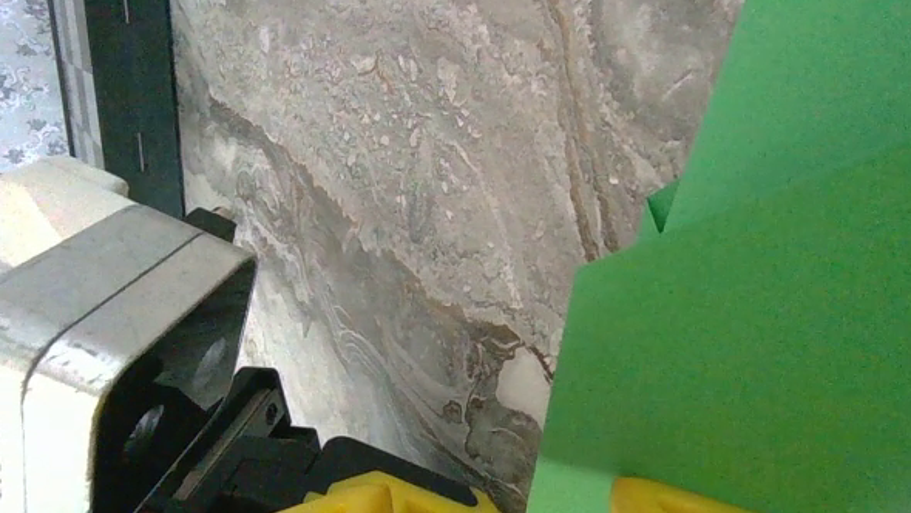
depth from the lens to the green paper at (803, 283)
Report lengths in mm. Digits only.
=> 68
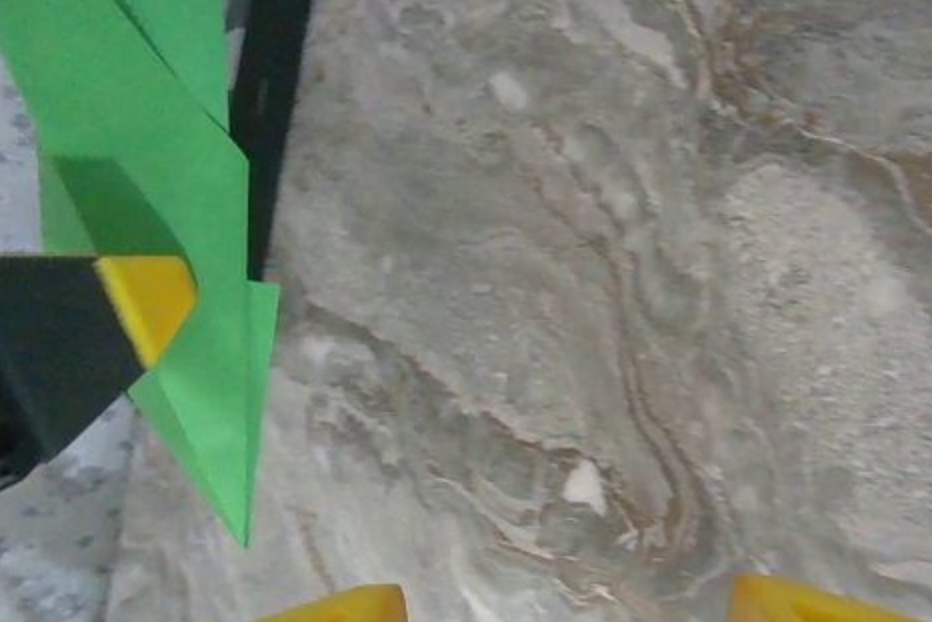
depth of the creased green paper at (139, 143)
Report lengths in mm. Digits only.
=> 251
